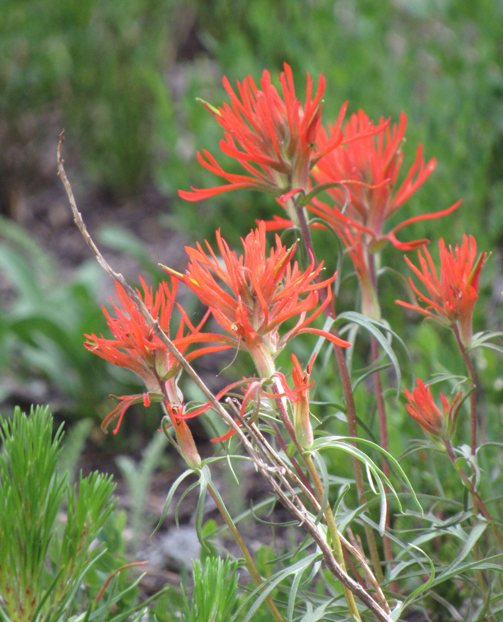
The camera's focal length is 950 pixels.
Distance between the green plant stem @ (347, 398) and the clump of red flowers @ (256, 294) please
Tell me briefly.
Close to 7.7 centimeters.

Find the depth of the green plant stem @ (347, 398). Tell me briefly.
It's roughly 34.7 centimeters from the lens.

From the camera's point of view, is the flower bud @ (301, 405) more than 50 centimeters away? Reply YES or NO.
NO

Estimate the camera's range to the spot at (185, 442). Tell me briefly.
The camera is 31.1 centimeters from the spot at (185, 442).

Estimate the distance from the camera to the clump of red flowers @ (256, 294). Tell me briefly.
The depth is 28.9 centimeters.

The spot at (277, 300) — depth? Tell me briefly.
Its depth is about 29.5 centimeters.

